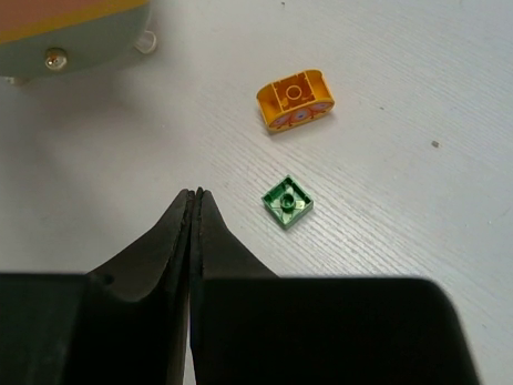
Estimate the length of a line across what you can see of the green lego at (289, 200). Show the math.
Actual size ≈ 3.3 cm
Edge pixels: (273, 214), (302, 190)
Size in the image = √((302 − 273)² + (214 − 190)²) = 38 px
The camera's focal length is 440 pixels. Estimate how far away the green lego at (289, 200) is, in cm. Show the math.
Depth = focal length × actual size ÷ size in the image = 440 × 3.3 ÷ 38 = 38.2 cm
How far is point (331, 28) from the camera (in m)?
0.43
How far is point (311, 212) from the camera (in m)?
0.38
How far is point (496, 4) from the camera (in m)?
0.41
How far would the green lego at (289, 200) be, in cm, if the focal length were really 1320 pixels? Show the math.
Depth = focal length × actual size ÷ size in the image = 1320 × 3.3 ÷ 38 = 114.6 cm
